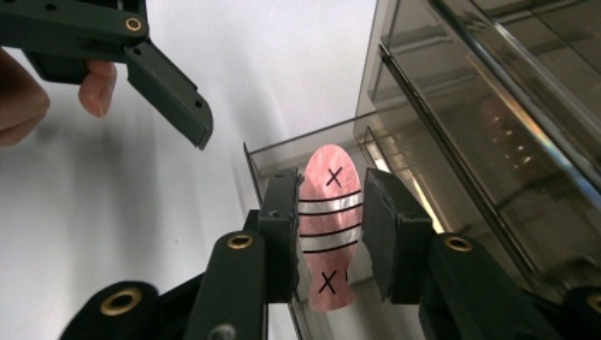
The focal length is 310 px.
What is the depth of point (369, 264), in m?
0.152
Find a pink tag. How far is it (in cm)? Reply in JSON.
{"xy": [330, 194], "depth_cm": 9.2}
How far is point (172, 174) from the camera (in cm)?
18.4
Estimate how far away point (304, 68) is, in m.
0.219
